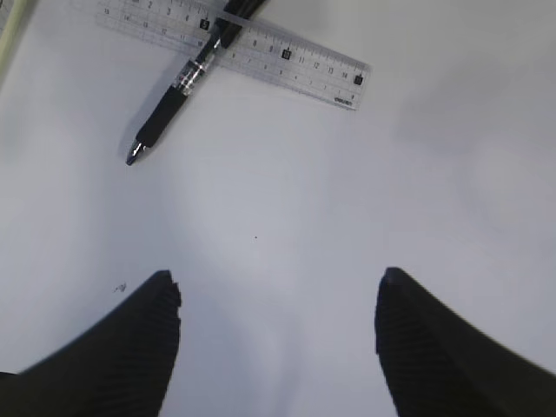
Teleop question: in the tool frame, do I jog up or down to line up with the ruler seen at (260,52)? In the gripper frame, the vertical direction toward the ruler seen at (260,52) is up.
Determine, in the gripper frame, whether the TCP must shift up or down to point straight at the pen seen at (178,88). For pointing at the pen seen at (178,88), the required vertical shift in the gripper frame is up.
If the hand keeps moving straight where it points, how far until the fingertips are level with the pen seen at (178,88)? Counting only the direction the gripper points, the pen seen at (178,88) is ahead of the jaw tips by 6.0 in.
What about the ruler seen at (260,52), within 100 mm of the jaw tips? no
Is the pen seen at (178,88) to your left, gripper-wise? yes
